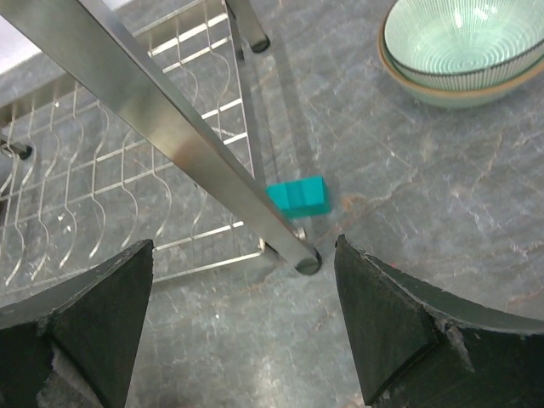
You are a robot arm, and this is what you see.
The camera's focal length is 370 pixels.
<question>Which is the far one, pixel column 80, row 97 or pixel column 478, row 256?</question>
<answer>Pixel column 80, row 97</answer>
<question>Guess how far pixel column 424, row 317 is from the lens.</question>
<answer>7.6 cm</answer>
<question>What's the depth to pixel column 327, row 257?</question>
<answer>30.6 cm</answer>
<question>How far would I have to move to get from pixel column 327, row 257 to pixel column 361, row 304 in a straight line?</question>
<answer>19.3 cm</answer>
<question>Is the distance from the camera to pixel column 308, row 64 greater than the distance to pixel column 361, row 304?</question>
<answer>Yes</answer>
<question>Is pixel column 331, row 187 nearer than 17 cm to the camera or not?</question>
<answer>No</answer>
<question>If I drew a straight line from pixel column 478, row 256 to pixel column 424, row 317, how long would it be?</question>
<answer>22.5 cm</answer>
